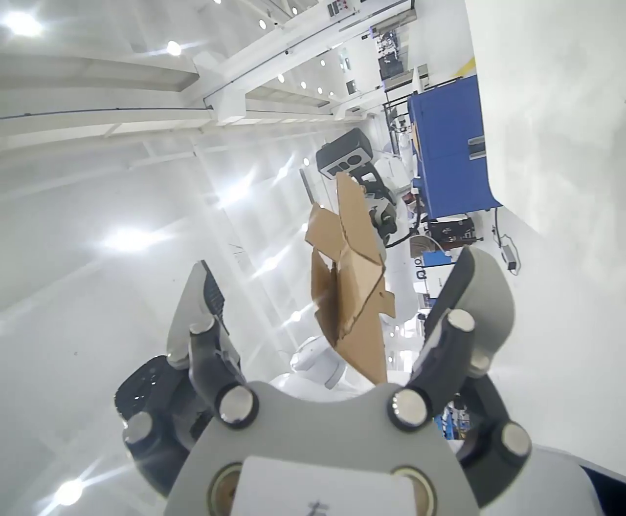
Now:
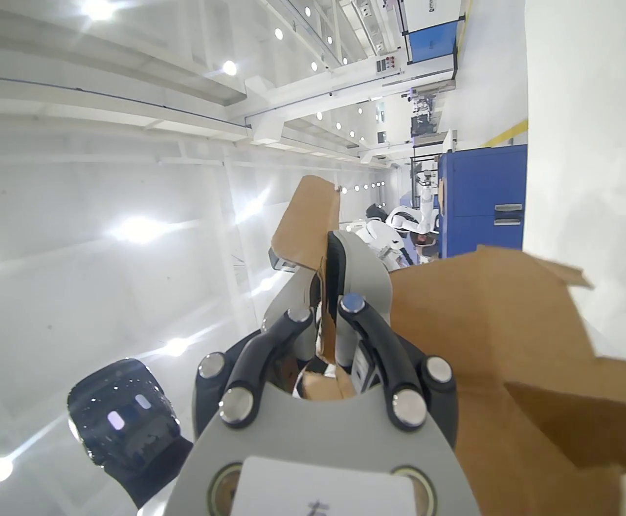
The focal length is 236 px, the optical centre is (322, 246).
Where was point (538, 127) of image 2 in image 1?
[483, 59]
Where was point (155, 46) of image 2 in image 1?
[91, 47]
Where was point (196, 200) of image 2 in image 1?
[178, 197]
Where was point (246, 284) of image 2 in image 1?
[250, 268]
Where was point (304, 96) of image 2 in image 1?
[260, 61]
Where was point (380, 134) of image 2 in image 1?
[349, 83]
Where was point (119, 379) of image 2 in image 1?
[154, 375]
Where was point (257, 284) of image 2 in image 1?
[260, 265]
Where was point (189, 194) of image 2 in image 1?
[169, 193]
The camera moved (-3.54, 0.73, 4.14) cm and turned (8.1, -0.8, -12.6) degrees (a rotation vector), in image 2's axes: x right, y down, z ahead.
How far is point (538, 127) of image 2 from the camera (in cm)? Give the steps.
Match in image 1: (483, 59)
Lens distortion: too large to triangulate
Depth ~ 47.9 cm
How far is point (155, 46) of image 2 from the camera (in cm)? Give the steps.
Match in image 1: (91, 47)
Lens distortion: too large to triangulate
Depth ~ 264.4 cm
